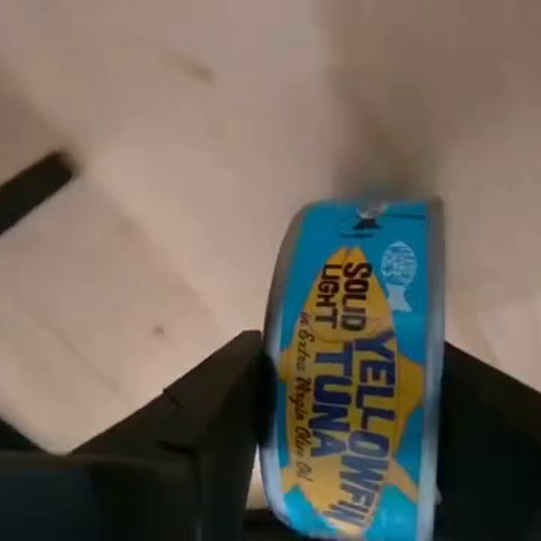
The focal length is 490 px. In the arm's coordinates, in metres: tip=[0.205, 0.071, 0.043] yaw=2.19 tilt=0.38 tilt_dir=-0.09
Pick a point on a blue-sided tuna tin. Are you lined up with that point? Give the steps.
Blue-sided tuna tin: pixel (356, 298)
Where the gripper would land: (337, 359)
Error right in the image ~ 0.003 m
Error up in the image ~ 0.027 m
Image right, in the arm's axes = (cos(yaw), sin(yaw)) = (cos(2.19), sin(2.19)) = (-0.580, 0.814)
Image up, in the arm's axes = (-sin(yaw), cos(yaw)) = (-0.814, -0.580)
Move = error right * image right + error up * image up = 0.003 * (-0.580, 0.814) + 0.027 * (-0.814, -0.580) = (-0.024, -0.013) m
New position = tip + move = (0.205, 0.071) + (-0.024, -0.013) = (0.181, 0.058) m
Distance to move = sqrt((-0.024)**2 + (-0.013)**2) = 0.027 m
Lined up (within 0.02 m)? 0.027 >= 0.02, so no
